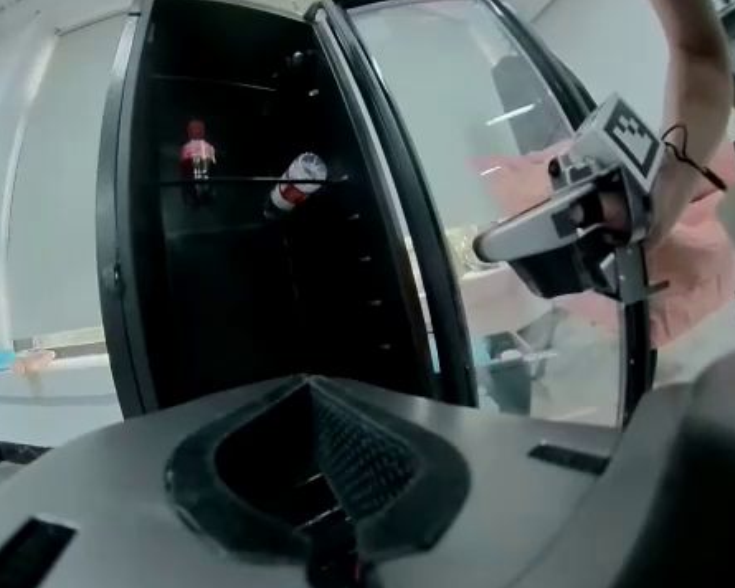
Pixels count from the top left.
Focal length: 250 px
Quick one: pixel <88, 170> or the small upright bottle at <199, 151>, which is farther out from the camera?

Pixel <88, 170>.

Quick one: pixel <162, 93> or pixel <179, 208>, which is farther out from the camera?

Pixel <179, 208>.

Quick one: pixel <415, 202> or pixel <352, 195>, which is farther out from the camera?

Pixel <352, 195>.

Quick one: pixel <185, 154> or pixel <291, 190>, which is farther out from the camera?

Pixel <291, 190>.

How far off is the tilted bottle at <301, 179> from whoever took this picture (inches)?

14.6 in.

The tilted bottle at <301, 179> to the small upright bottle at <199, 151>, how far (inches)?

7.0 in.

